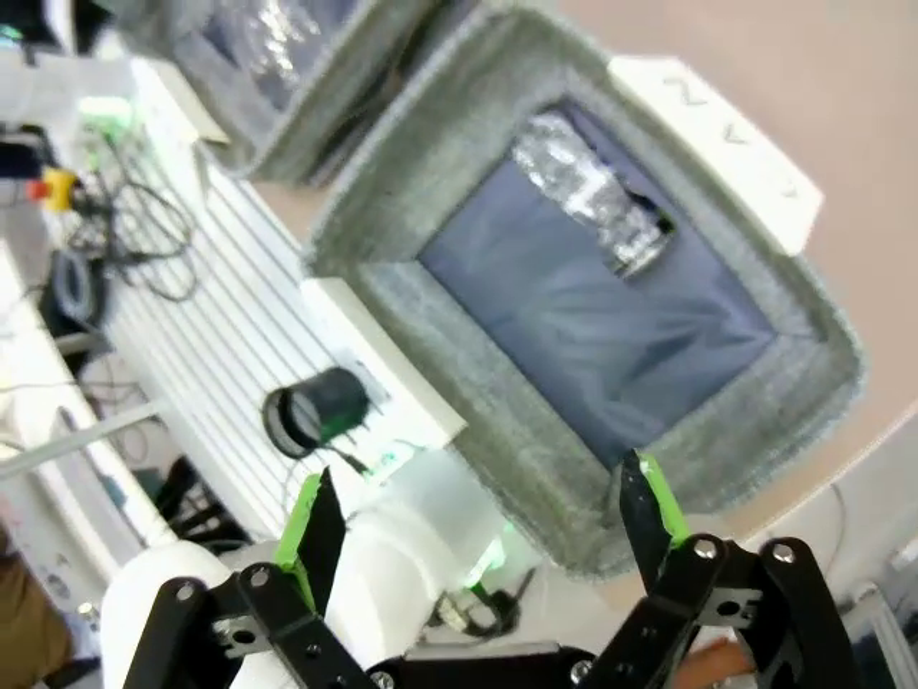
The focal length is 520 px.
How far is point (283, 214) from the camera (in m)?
0.431
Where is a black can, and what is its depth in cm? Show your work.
Pixel: (330, 405)
Endpoints: (301, 382), (330, 440)
Size in pixels = √((330 - 301)² + (440 - 382)²) = 65 px
Real size ≈ 7.0 cm
Depth = focal length × real size / size in pixels = 520 × 7.0 / 65 = 56.0 cm
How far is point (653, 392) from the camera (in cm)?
34.2
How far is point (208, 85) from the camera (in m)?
0.404
